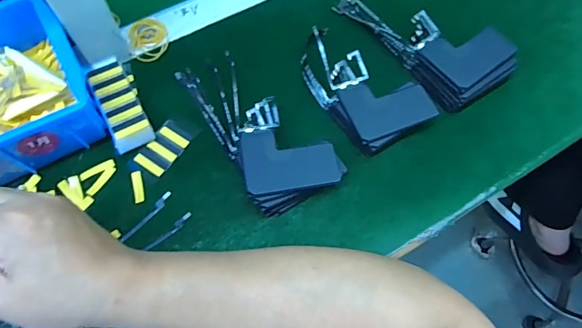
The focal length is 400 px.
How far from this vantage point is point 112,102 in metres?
0.366

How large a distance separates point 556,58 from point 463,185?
19.4cm

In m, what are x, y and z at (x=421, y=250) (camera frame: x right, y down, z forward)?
(0.372, 0.247, 1.140)

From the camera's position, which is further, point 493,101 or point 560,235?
point 560,235

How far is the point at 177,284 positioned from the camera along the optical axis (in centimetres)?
23.5

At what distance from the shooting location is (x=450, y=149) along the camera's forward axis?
1.225 feet

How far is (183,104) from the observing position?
38.0 centimetres

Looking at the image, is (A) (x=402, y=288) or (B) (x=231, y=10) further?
(B) (x=231, y=10)

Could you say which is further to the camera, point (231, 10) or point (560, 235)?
point (560, 235)

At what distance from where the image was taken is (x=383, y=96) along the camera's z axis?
0.363m

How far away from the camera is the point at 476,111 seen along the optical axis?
0.392 meters

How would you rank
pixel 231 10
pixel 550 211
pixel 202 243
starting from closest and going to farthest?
1. pixel 202 243
2. pixel 231 10
3. pixel 550 211

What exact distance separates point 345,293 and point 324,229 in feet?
0.306

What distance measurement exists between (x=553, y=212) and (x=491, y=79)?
0.611 metres

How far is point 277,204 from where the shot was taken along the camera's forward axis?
32.6 centimetres

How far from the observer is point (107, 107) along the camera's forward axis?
0.362 meters

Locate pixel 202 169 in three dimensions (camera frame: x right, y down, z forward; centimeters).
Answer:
(-7.9, 0.5, 35.5)

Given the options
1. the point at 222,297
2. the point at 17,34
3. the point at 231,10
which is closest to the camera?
the point at 222,297

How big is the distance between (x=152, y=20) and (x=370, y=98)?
0.246 m

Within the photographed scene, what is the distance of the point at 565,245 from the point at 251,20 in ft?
2.791

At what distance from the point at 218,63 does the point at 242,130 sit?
9.8 centimetres

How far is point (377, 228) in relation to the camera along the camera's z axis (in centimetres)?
33.7

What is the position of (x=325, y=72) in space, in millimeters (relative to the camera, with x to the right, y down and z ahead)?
(32, -84, 365)
